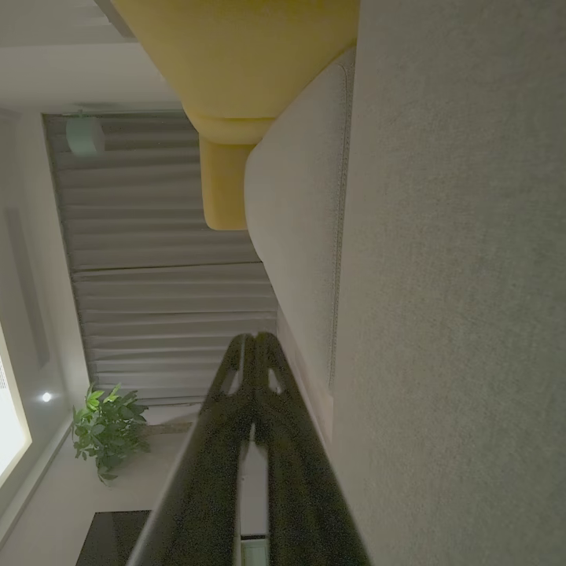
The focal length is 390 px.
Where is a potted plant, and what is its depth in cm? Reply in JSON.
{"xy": [108, 428], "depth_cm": 344.4}
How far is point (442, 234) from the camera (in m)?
0.199
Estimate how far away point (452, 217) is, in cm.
19.0
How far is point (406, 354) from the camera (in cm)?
23.9
